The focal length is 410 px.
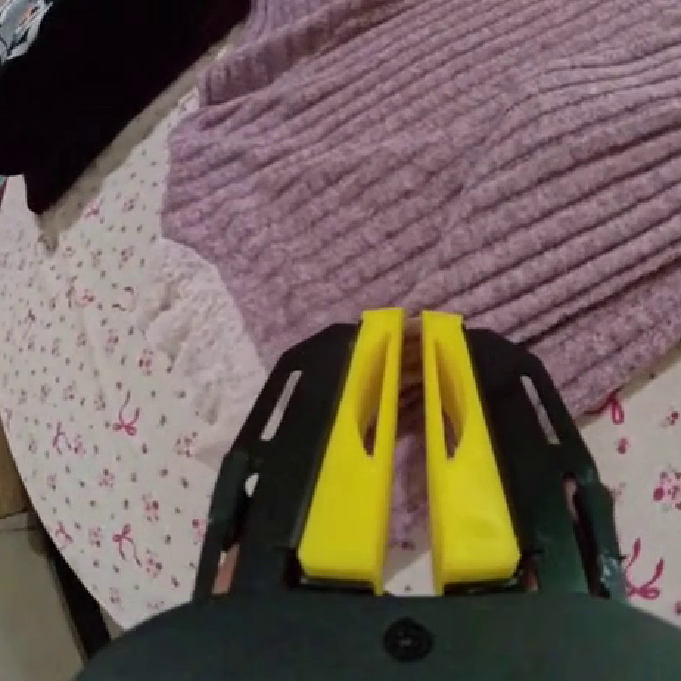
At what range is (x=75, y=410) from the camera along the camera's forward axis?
33.9 cm

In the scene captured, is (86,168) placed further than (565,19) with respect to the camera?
Yes

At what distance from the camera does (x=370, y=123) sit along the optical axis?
10.33 inches

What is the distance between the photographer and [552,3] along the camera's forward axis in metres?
0.23

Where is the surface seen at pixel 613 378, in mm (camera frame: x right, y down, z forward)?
(127, 19, 166)

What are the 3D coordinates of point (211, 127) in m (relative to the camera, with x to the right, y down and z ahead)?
(-0.108, -0.167, 0.302)

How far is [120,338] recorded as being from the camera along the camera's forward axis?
327 mm

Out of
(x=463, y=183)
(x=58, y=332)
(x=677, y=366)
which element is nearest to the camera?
(x=677, y=366)

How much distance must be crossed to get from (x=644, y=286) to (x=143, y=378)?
1.106ft

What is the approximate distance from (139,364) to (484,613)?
1.043ft

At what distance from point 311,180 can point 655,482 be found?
0.27 meters

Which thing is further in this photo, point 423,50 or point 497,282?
point 423,50

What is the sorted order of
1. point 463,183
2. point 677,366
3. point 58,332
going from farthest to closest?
point 58,332 → point 463,183 → point 677,366

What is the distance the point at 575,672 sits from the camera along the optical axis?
38 millimetres

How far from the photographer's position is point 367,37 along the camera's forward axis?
28.1 cm

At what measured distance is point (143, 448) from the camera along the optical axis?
29.4 centimetres

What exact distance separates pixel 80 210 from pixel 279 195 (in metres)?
0.29

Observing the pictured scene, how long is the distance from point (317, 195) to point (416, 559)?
221 mm

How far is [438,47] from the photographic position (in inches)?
10.02

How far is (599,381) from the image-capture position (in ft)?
0.56

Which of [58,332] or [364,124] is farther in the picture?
[58,332]

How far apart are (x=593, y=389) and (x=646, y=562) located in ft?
0.31

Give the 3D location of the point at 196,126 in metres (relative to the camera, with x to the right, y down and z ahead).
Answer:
(-0.122, -0.169, 0.302)
